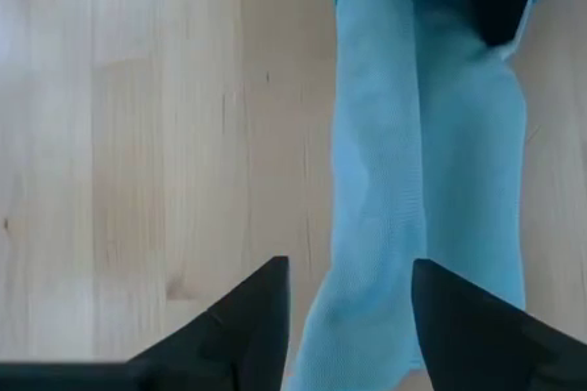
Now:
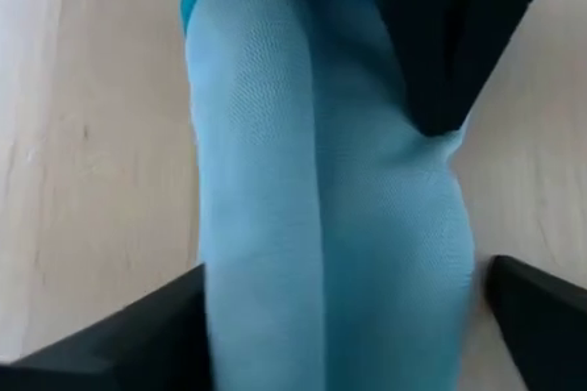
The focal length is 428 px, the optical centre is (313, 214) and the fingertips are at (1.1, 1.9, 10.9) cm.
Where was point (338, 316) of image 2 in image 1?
[432, 171]
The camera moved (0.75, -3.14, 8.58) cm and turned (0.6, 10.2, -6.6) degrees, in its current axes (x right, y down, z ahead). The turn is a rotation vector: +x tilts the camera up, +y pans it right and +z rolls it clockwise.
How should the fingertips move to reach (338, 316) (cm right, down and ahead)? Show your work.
Match in image 1: (432, 171)
Lens distortion: small
Corrected for the turn = (432, 171) rotated by (-0.6, -10.2, 6.6) degrees = (357, 186)
Disparity in y = 186 - 316 = -130 px
Pixels from centre = 186 - 214 = -28 px
Depth = (focal length * move down - pixels from centre * move ahead) / disparity = (428 * (-3.14) - (-28) * 8.58) / (-130) = (-1343.92 - (-240.24)) / (-130) = -1103.68 / (-130) = 8.5 cm
Right of the camera = (x - centre x) * depth / focal length = (338 - 313) * 8.5 / 428 = 0.5 cm
Down from the camera = (y - centre y) * depth / focal length = (316 - 214) * 8.5 / 428 = 2.0 cm
Offset = (right, down, depth) - fingertips = (0.5, 2.0, 8.5) - (1.1, 1.9, 10.9) = (-0.6, 0.1, -2.4) cm
Is that point where the fingertips would close? yes
